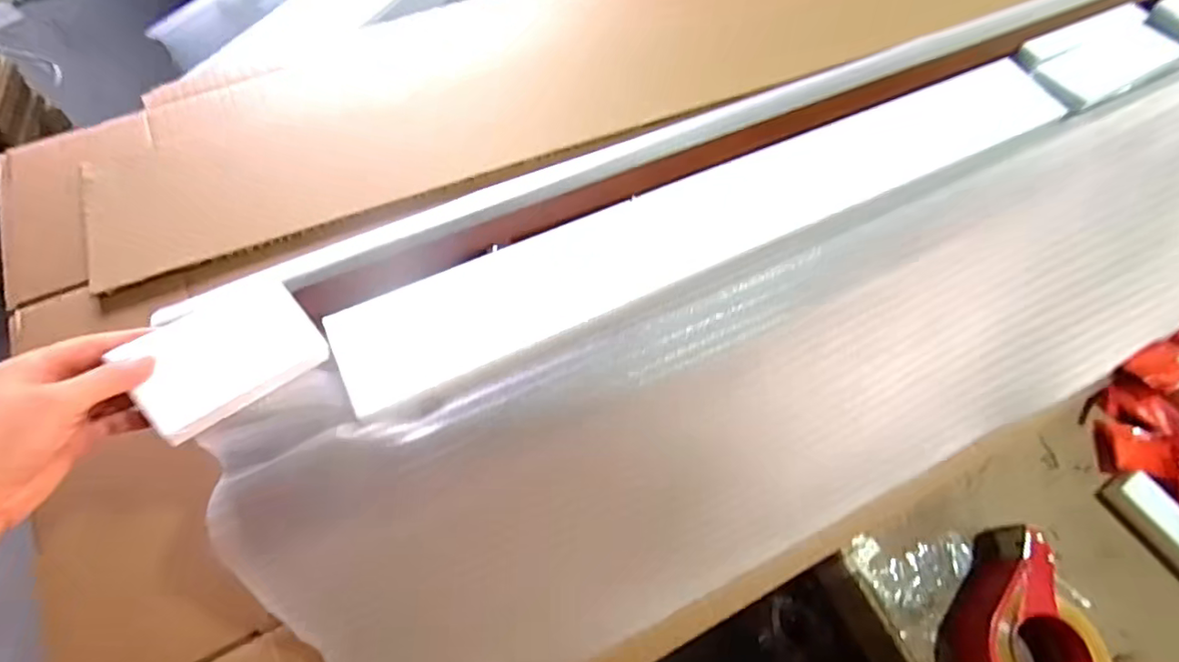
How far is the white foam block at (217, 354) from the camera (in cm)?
39.7
